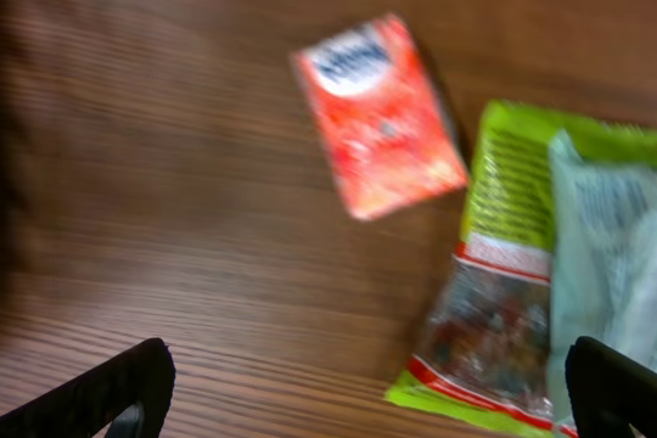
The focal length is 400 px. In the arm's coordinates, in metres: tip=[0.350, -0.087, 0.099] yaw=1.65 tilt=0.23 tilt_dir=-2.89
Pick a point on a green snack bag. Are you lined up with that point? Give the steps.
Green snack bag: pixel (505, 268)
Going straight down, the gripper lands at: (379, 233)
Offset right in the image ≈ 0.060 m
Offset up in the image ≈ -0.010 m
Image right, in the arm's axes = (cos(yaw), sin(yaw)) = (cos(1.65), sin(1.65)) = (-0.079, 0.997)
Image up, in the arm's axes = (-sin(yaw), cos(yaw)) = (-0.997, -0.079)
Move = offset right · image right + offset up · image up = 0.060 · (-0.079, 0.997) + (-0.010) · (-0.997, -0.079) = (0.005, 0.061) m
Target = tip + move = (0.350, -0.087) + (0.005, 0.061) = (0.355, -0.026) m
Length of the move = √(0.005² + 0.061²) = 0.061 m
Lined up (within 0.02 m)? 0.061 ≥ 0.02, so no
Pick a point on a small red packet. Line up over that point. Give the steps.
Small red packet: pixel (380, 116)
Going straight down, the gripper lands at: (379, 233)
Offset right in the image ≈ 0.001 m
Offset up in the image ≈ 0.059 m
Image right, in the arm's axes = (cos(yaw), sin(yaw)) = (cos(1.65), sin(1.65)) = (-0.079, 0.997)
Image up, in the arm's axes = (-sin(yaw), cos(yaw)) = (-0.997, -0.079)
Move = offset right · image right + offset up · image up = 0.001 · (-0.079, 0.997) + 0.059 · (-0.997, -0.079) = (-0.059, -0.004) m
Target = tip + move = (0.350, -0.087) + (-0.059, -0.004) = (0.291, -0.091) m
Length of the move = √((-0.059)² + (-0.004)²) = 0.059 m
Lined up before moving (within 0.02 m)? 0.059 ≥ 0.02, so no
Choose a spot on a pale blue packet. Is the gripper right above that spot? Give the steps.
Pale blue packet: pixel (634, 263)
Going straight down, the gripper lands at: (379, 233)
Offset right in the image ≈ 0.106 m
Offset up in the image ≈ 0.003 m
Image right, in the arm's axes = (cos(yaw), sin(yaw)) = (cos(1.65), sin(1.65)) = (-0.079, 0.997)
Image up, in the arm's axes = (-sin(yaw), cos(yaw)) = (-0.997, -0.079)
Move = offset right · image right + offset up · image up = 0.106 · (-0.079, 0.997) + 0.003 · (-0.997, -0.079) = (-0.011, 0.105) m
Target = tip + move = (0.350, -0.087) + (-0.011, 0.105) = (0.339, 0.018) m
Length of the move = √((-0.011)² + 0.105²) = 0.106 m
Lined up (within 0.02 m)? 0.106 ≥ 0.02, so no
